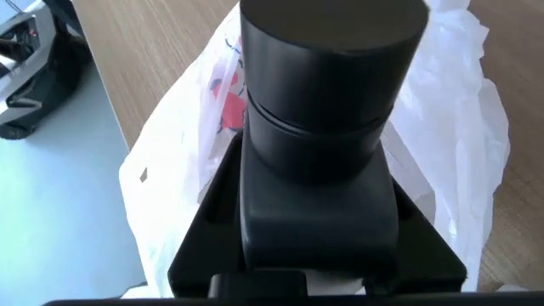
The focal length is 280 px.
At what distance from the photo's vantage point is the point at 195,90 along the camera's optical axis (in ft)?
0.801

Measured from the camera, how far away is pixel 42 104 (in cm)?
139.9

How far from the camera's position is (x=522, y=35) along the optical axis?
0.840 ft

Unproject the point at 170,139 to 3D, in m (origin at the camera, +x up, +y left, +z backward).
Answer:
(0.009, 0.074, -0.207)

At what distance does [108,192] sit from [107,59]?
3.483ft

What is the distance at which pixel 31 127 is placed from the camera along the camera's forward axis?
1.454 m

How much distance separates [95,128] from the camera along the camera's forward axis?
4.619 feet

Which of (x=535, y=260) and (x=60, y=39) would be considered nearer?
(x=535, y=260)

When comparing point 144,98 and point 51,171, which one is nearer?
point 144,98

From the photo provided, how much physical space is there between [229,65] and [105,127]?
1380mm

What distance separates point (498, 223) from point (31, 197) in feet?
5.853

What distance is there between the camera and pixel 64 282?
1.169 m

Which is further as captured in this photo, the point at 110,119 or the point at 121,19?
the point at 110,119

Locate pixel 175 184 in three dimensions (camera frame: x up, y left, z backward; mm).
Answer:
(-24, 69, -203)

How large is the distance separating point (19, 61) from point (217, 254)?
1.815 metres

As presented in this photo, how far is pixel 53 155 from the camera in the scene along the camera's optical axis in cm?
141.6

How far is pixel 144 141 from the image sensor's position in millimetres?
207

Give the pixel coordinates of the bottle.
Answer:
(331, 127)
